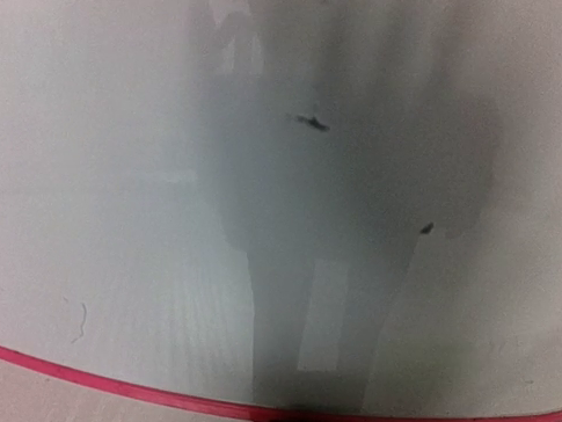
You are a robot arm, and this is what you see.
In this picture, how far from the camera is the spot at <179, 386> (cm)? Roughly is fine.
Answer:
10 cm
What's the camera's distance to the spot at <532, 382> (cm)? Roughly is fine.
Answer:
9 cm
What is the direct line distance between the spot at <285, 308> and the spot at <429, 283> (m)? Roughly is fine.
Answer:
0.04 m
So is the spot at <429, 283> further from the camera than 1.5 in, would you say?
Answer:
Yes
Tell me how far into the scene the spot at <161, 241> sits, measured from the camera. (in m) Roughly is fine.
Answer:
0.10 m
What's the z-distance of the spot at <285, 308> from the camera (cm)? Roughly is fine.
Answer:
10 cm
